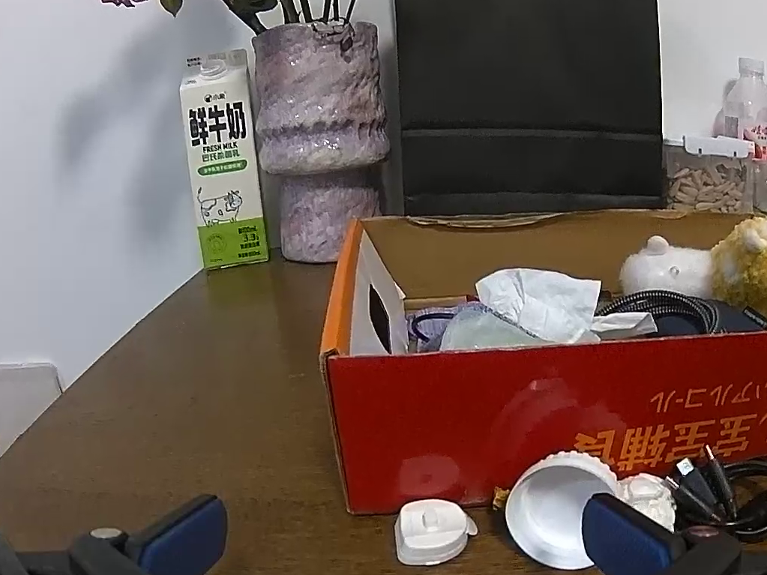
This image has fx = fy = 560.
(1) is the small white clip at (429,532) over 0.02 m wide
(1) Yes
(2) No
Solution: 1
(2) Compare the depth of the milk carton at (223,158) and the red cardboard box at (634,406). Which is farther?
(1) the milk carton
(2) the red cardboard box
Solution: 1
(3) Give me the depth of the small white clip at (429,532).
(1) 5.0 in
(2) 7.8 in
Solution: 2
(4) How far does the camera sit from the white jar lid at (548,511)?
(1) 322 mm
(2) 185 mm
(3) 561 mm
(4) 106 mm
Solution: 2
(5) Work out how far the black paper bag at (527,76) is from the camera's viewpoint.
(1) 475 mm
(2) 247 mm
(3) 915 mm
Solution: 1
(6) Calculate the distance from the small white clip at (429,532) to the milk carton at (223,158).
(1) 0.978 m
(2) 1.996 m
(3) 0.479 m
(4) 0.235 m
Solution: 3
